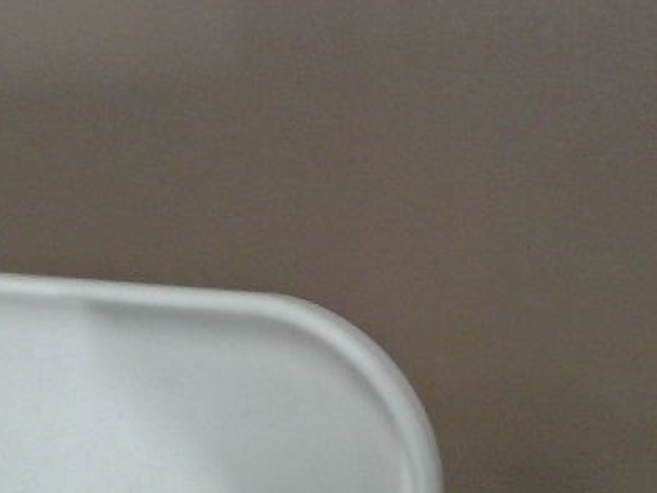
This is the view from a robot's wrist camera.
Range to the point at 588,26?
0.195 meters.
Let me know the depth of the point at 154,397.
0.226 meters.
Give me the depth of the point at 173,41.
0.242 meters.
